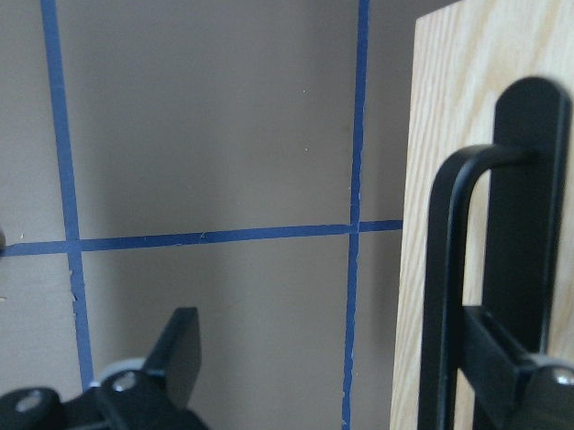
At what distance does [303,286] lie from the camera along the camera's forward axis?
1.303ft

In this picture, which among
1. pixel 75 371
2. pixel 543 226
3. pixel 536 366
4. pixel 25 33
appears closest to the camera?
pixel 536 366

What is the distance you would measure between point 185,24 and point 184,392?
11.16 inches

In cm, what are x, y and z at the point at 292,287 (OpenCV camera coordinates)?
(0.5, 6.7, 39.4)

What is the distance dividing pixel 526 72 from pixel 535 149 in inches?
1.13

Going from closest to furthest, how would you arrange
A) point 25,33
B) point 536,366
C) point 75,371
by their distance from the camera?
point 536,366 < point 25,33 < point 75,371

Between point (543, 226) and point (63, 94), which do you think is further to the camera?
point (63, 94)

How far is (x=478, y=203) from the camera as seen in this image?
0.172 metres

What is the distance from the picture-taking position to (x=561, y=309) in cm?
14.0

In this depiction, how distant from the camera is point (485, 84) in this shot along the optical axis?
0.547ft

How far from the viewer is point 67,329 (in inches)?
13.90

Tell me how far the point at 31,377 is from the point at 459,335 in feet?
1.167

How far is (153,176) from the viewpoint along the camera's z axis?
34.3 cm

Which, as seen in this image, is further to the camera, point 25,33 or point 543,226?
point 25,33

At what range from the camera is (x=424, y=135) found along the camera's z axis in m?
0.202

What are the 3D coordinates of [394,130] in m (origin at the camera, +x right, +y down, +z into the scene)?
(0.097, -0.076, 0.385)

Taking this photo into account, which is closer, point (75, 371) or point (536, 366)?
point (536, 366)

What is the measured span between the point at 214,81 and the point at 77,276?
0.622ft

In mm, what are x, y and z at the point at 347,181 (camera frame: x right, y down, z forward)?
(54, -30, 384)

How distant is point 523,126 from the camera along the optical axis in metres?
0.148

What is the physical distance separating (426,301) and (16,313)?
329mm

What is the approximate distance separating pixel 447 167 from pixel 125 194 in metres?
0.272

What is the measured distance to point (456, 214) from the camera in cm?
13.1
